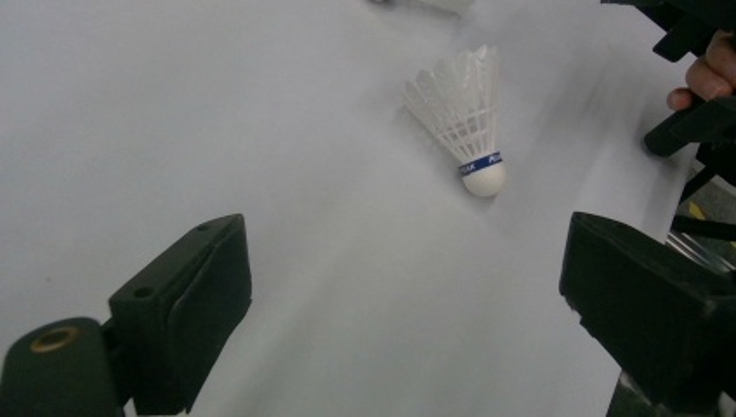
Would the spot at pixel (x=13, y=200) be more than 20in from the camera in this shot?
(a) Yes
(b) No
(b)
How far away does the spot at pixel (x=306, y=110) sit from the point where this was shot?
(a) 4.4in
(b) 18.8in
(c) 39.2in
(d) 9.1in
(d)
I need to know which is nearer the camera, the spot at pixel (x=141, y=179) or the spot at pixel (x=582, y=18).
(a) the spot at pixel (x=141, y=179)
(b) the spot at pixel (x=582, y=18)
(a)
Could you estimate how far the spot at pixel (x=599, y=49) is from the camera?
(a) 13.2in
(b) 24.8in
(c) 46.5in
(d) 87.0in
(a)
